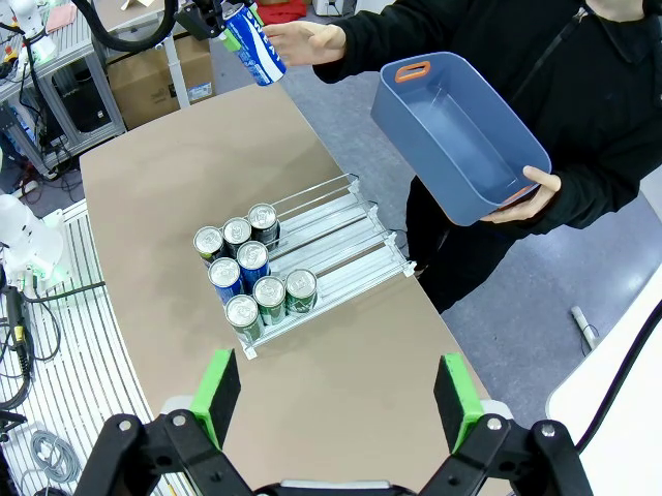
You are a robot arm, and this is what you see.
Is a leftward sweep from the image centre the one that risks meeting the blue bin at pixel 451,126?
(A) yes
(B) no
(B) no
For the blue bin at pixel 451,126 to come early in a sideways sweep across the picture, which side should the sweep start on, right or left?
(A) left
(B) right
(B) right
